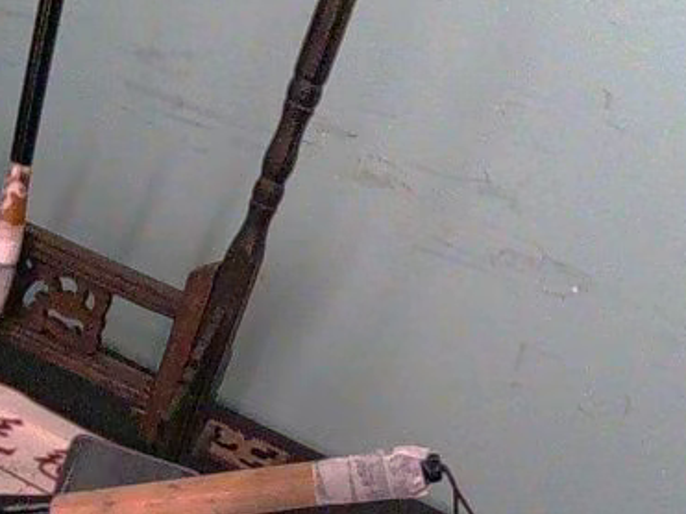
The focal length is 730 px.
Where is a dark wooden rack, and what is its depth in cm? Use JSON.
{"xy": [67, 287], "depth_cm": 33.6}
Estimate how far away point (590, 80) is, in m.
0.346
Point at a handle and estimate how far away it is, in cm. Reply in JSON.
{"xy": [379, 476], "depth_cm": 20.5}
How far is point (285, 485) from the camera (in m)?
0.208
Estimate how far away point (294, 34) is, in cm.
37.8
